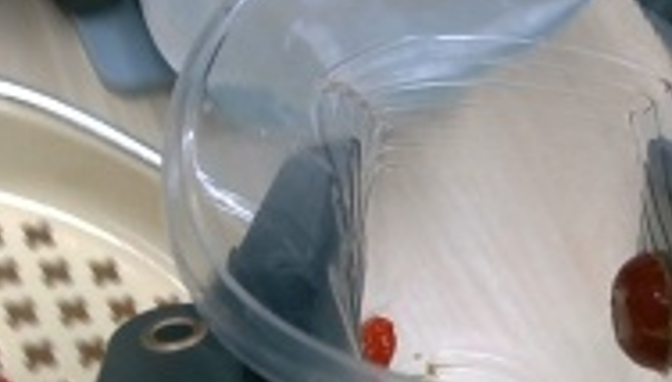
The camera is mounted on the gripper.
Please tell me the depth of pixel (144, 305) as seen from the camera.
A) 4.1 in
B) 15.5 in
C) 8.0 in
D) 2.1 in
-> C) 8.0 in
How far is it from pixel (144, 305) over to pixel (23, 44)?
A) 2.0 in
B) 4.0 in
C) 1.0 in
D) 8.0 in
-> D) 8.0 in
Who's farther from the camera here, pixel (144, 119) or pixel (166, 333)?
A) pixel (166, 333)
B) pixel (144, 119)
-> B) pixel (144, 119)
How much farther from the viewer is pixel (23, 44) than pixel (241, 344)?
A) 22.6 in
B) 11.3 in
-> B) 11.3 in
